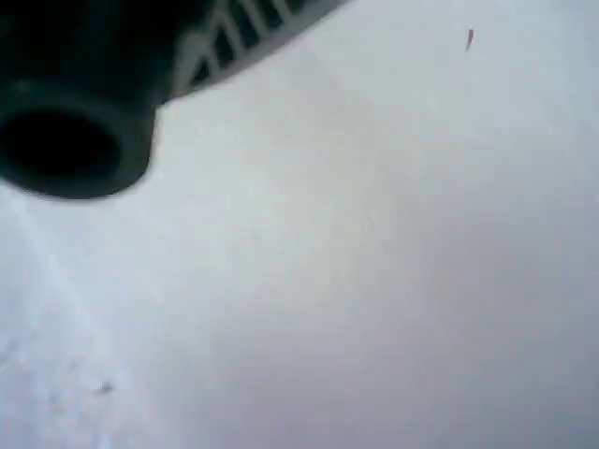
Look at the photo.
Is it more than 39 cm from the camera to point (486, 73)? no
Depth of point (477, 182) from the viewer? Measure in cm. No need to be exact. 20 cm
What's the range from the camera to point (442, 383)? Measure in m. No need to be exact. 0.25 m
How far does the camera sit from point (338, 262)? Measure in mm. 225 mm
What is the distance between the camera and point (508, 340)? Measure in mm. 234 mm
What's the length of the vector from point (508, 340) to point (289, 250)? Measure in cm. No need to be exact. 13 cm
